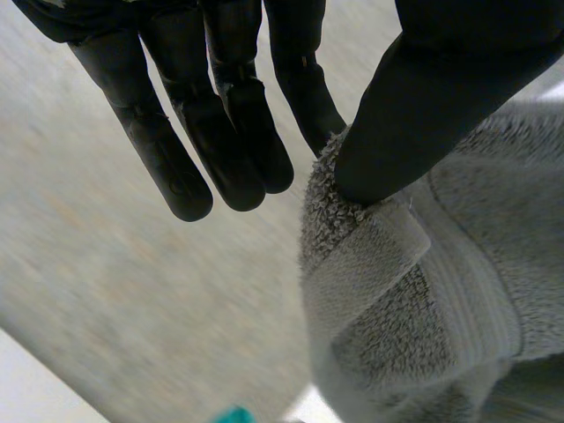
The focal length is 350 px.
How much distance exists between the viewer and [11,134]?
65.4 cm

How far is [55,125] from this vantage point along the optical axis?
2.194ft

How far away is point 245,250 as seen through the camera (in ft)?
2.333

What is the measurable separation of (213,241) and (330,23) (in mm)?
559

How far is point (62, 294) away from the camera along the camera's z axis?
64.6 cm

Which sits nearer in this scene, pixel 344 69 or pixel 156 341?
pixel 156 341

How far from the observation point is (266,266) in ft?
2.348

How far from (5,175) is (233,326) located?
521mm

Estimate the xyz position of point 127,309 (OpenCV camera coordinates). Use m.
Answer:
(-0.299, 0.184, 0.663)

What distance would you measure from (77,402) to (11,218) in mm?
358

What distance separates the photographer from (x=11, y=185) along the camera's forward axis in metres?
0.646

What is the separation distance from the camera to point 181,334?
0.675 meters

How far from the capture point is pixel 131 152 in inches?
27.10

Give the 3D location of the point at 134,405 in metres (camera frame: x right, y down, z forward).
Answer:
(-0.282, 0.363, 0.650)

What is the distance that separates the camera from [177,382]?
667 millimetres

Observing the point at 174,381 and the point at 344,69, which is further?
the point at 344,69

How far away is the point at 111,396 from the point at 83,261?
0.852 ft

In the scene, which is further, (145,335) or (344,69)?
(344,69)

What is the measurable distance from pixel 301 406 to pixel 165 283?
35.9 centimetres

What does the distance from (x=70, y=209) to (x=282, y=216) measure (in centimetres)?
41.4

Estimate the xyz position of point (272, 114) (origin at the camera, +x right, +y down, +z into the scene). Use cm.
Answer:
(-2.2, -21.7, 74.6)
